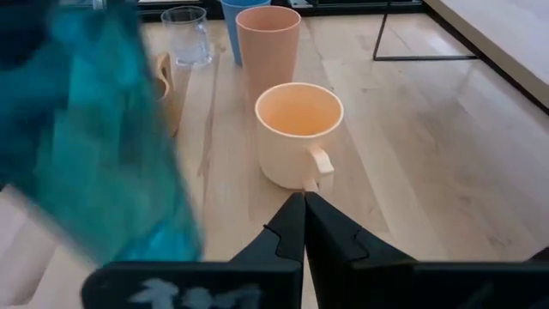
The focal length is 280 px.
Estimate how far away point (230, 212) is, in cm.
29.2
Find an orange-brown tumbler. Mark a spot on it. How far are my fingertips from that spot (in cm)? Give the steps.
Where the fingertips would meet: pixel (302, 203), depth ≈ 10.9 cm
Orange-brown tumbler: pixel (268, 43), depth ≈ 30.7 cm
Ahead = object depth - fingertip depth = 30.7 - 10.9 = 19.8 cm
Right of the fingertips ≈ -1.9 cm
Down from the fingertips ≈ -14.3 cm
Straight-line distance = sqrt(ahead^2 + right^2 + down^2) = sqrt(19.8^2 + (-1.9)^2 + (-14.3)^2) = 24.5 cm
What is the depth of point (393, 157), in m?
0.347
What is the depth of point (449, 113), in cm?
40.7
